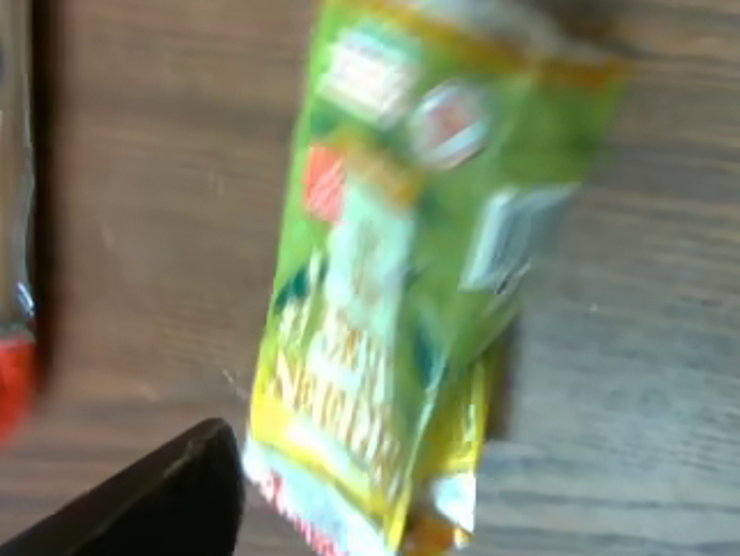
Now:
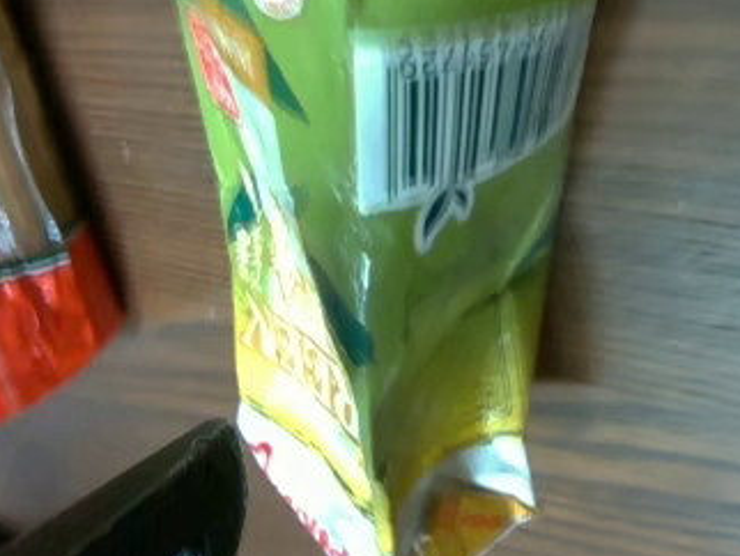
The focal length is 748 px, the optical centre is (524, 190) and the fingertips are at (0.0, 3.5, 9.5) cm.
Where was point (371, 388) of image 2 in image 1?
[425, 414]
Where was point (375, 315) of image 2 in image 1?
[451, 358]
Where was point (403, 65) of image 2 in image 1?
[511, 204]
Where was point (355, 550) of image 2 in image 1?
[356, 550]
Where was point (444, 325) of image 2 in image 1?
[455, 378]
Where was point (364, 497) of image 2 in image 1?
[371, 507]
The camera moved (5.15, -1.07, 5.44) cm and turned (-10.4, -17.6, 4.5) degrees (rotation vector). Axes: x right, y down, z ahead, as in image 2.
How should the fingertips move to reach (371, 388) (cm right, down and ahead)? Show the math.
Match in image 1: (425, 414)
Lens distortion: small
With the camera's turn undone = (425, 414) rotated by (10.4, 17.6, -4.5) degrees = (669, 271)
Disparity in x = 669 - 371 = 298 px
Pixels from centre = 669 - 524 = 145 px
Depth = (focal length · move right - pixels from centre · move ahead) / disparity = (748 · 5.15 - 145 · 5.44) / 298 = (3852.2 - 788.8) / 298 = 3063.4 / 298 = 10.3 cm
Right of the camera = (x - centre x) · depth / focal length = (371 - 524) · 10.3 / 748 = -2.1 cm
Down from the camera = (y - centre y) · depth / focal length = (388 - 190) · 10.3 / 748 = 2.7 cm
From the fingertips = (right, down, depth) - fingertips = (-2.1, 2.7, 10.3) - (0.0, 3.5, 9.5) = (-2.1, -0.8, 0.8) cm
Between the fingers? maybe
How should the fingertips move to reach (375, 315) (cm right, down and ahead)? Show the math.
Match in image 1: (451, 358)
Lens distortion: small
With the camera's turn undone = (451, 358) rotated by (10.4, 17.6, -4.5) degrees = (691, 217)
Disparity in x = 691 - 375 = 316 px
Pixels from centre = 691 - 524 = 167 px
Depth = (focal length · move right - pixels from centre · move ahead) / disparity = (748 · 5.15 - 167 · 5.44) / 316 = (3852.2 - 908.48) / 316 = 2943.72 / 316 = 9.3 cm
Right of the camera = (x - centre x) · depth / focal length = (375 - 524) · 9.3 / 748 = -1.9 cm
Down from the camera = (y - centre y) · depth / focal length = (315 - 190) · 9.3 / 748 = 1.6 cm
From the fingertips = (right, down, depth) - fingertips = (-1.9, 1.6, 9.3) - (0.0, 3.5, 9.5) = (-1.9, -1.9, -0.2) cm
Between the fingers? no
